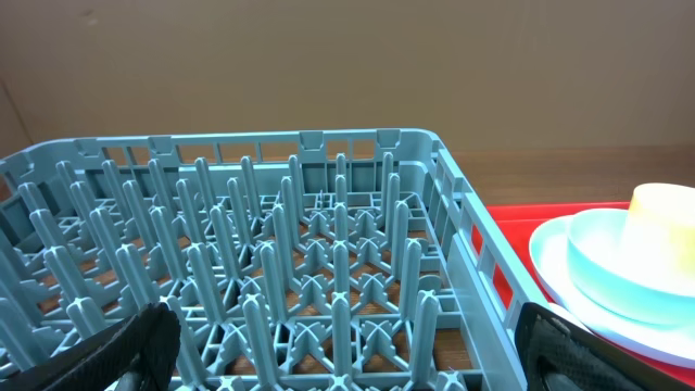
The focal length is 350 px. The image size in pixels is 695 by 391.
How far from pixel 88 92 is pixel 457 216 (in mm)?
604

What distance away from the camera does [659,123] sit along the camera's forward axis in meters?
0.604

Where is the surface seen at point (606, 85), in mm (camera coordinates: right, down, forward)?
(421, -181, 569)

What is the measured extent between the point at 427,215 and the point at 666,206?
0.210 metres

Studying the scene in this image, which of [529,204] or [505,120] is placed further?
[505,120]

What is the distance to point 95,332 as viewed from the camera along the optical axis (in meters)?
0.213

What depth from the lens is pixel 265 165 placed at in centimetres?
44.7

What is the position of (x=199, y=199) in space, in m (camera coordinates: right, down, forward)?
(-0.182, 0.004, 0.431)

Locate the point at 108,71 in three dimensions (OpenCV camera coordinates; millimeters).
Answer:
(-377, -196, 547)

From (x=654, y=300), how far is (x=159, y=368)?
1.087 feet

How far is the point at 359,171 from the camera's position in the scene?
18.01 inches

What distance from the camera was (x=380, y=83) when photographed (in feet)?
1.848

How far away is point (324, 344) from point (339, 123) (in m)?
0.401

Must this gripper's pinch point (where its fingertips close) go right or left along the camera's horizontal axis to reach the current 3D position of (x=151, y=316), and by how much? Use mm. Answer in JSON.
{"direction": "left", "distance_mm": 46}

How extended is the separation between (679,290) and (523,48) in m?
0.398

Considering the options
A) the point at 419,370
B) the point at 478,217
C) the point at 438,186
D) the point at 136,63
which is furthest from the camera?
the point at 136,63

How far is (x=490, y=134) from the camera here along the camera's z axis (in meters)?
0.610

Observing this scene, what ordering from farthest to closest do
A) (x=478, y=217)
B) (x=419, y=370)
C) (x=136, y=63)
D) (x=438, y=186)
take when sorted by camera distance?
(x=136, y=63), (x=438, y=186), (x=478, y=217), (x=419, y=370)

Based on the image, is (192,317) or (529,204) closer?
(192,317)

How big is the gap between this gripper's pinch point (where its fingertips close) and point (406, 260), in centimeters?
16.2

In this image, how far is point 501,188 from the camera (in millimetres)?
507

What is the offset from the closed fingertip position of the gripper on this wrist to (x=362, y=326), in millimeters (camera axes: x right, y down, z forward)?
(12, 67, 178)

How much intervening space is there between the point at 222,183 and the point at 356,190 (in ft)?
0.571

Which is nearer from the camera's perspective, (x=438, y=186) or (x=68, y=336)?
(x=68, y=336)

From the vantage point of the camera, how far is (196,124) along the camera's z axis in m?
0.593

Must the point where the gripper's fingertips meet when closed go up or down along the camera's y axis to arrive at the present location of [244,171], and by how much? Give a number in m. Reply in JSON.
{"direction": "up", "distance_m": 0.062}

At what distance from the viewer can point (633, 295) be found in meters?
0.270
